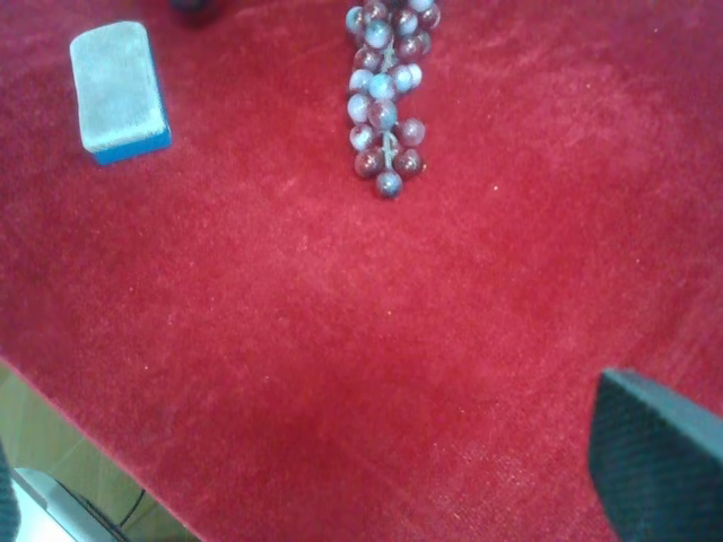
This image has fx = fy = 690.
Jaw opening for the sponge?
A: 5 cm
B: 3 cm
C: 4 cm
D: 2 cm
A
